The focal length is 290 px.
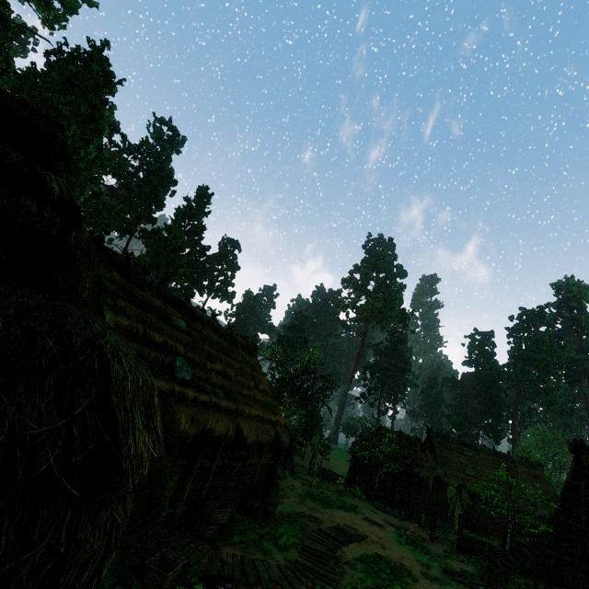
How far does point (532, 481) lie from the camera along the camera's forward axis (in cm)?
3133

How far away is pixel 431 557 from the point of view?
1532 cm

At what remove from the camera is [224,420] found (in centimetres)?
1110

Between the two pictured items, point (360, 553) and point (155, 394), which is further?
point (360, 553)

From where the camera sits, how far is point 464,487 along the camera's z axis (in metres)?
29.0

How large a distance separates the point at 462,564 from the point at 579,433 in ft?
265

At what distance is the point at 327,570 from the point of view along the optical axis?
10414mm

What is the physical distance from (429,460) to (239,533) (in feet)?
82.8

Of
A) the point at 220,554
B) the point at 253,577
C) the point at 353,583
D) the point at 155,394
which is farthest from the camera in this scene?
the point at 353,583

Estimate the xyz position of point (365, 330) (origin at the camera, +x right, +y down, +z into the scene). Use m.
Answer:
(17.68, 9.01, 73.00)

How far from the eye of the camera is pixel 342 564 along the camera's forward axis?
11375 mm

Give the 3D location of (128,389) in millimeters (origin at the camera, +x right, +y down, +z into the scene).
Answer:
(-1081, 620, 1917)

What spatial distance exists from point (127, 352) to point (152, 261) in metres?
51.1

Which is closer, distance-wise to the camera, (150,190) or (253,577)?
(253,577)

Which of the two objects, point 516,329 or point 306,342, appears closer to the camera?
point 306,342

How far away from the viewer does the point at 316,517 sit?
52.7 ft

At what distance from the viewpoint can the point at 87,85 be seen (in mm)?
30328

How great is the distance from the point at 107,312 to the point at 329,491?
26770mm

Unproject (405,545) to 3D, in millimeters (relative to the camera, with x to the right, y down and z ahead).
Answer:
(6031, 13638, 16016)

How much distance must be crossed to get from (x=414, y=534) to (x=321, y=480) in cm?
1074

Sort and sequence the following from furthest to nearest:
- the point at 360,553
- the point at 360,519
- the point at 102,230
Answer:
the point at 102,230 → the point at 360,519 → the point at 360,553

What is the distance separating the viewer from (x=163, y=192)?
53656 mm

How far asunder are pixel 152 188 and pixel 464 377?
79548 millimetres
